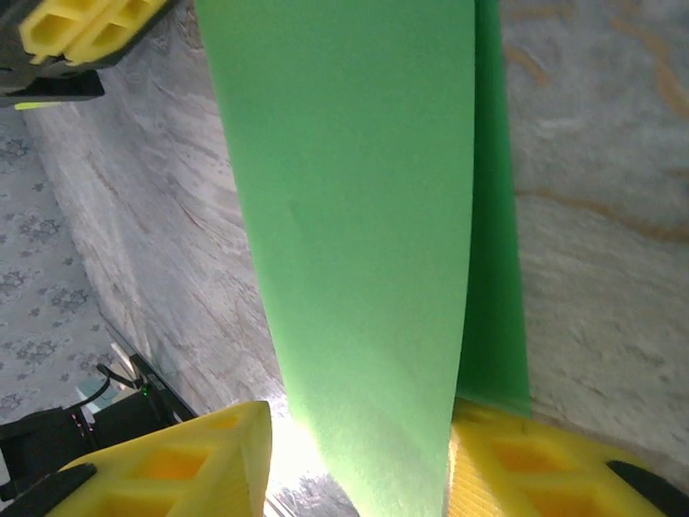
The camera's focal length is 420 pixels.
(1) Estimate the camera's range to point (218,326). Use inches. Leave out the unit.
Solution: 8.9
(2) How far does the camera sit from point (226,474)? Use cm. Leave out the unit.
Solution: 6.3
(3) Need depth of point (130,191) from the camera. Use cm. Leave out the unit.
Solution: 26.7
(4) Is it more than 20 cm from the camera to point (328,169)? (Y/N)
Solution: N
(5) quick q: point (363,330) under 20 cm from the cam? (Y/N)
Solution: Y
